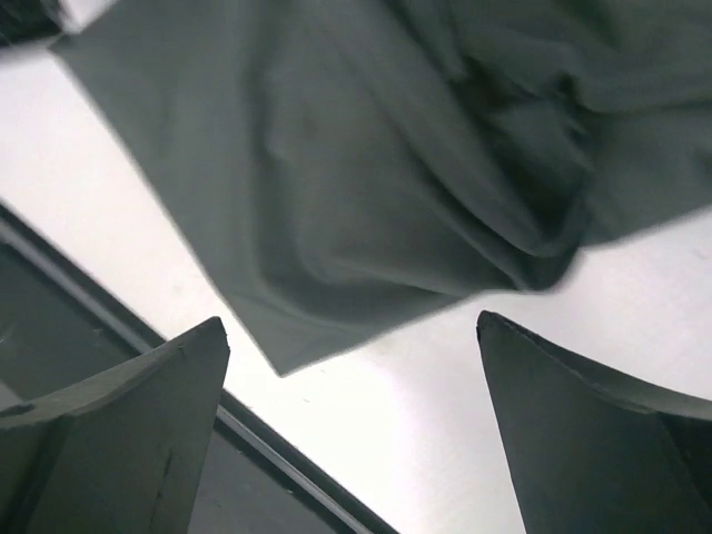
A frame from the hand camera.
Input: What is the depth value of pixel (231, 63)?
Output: About 23.6 cm.
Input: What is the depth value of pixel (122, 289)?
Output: About 31.1 cm.
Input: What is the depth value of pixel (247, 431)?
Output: About 32.6 cm.
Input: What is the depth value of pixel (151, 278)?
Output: About 30.1 cm.
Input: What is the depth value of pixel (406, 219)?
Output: About 23.8 cm.
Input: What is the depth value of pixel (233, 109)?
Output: About 24.1 cm.
